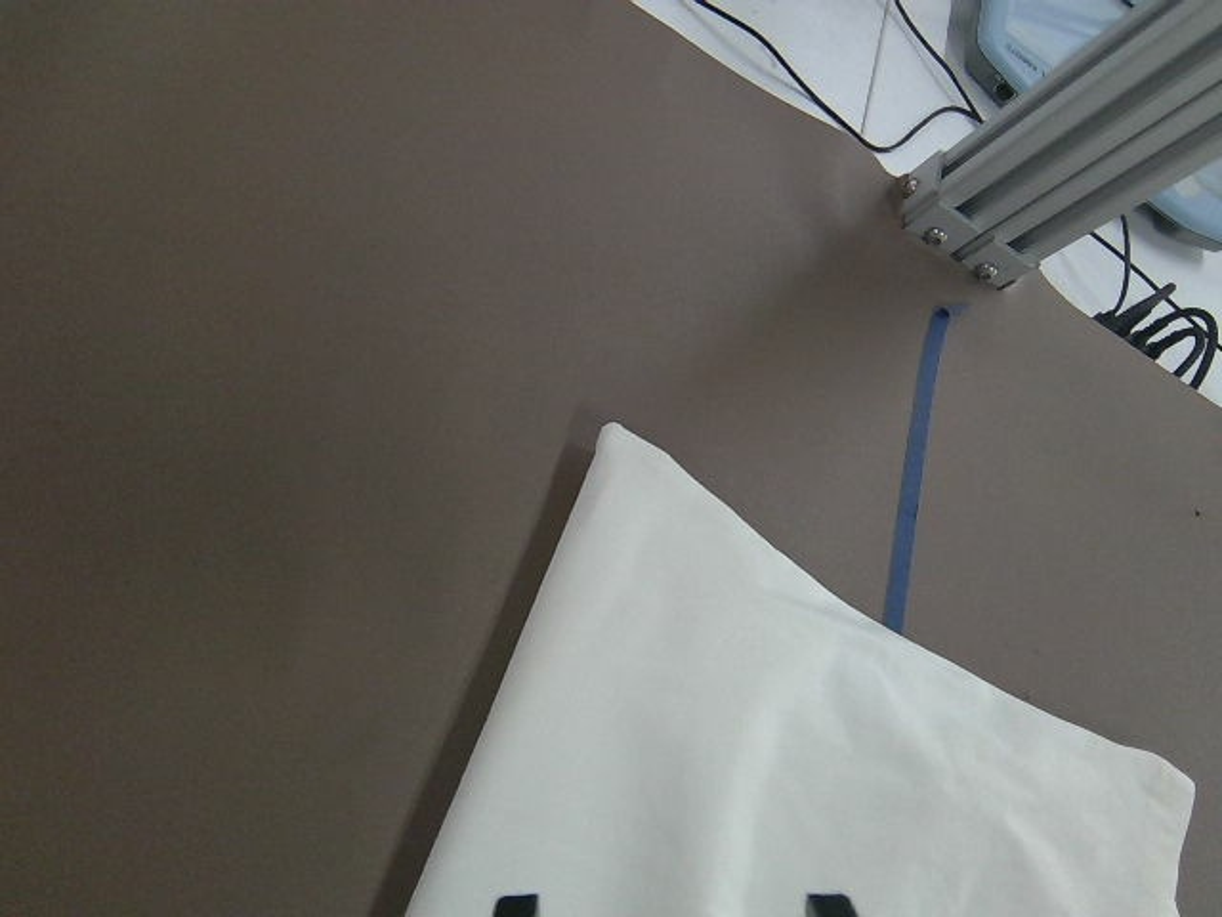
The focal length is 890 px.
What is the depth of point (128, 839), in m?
0.213
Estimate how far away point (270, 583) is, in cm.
24.6
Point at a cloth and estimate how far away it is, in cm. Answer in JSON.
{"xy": [802, 746], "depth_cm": 30.7}
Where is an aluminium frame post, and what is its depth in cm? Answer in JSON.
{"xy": [1033, 170], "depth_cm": 36.7}
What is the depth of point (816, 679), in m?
0.318
